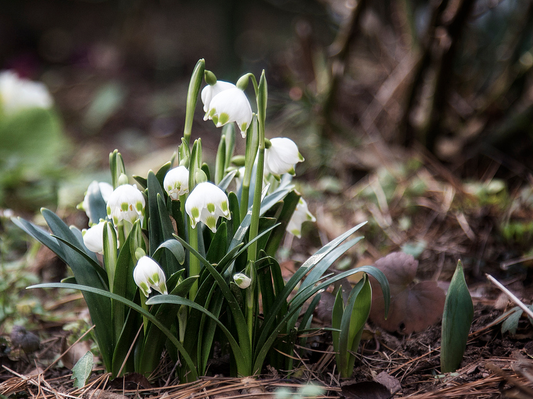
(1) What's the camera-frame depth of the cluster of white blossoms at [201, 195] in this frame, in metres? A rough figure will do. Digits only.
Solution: 0.29
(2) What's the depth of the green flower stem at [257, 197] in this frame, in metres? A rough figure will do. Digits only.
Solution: 0.30
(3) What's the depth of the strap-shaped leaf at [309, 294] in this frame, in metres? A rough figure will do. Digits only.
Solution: 0.32
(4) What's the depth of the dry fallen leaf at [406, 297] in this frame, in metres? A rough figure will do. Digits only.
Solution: 0.36
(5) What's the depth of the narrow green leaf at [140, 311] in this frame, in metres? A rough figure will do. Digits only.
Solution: 0.30
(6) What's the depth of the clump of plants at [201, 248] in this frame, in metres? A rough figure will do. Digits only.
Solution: 0.33
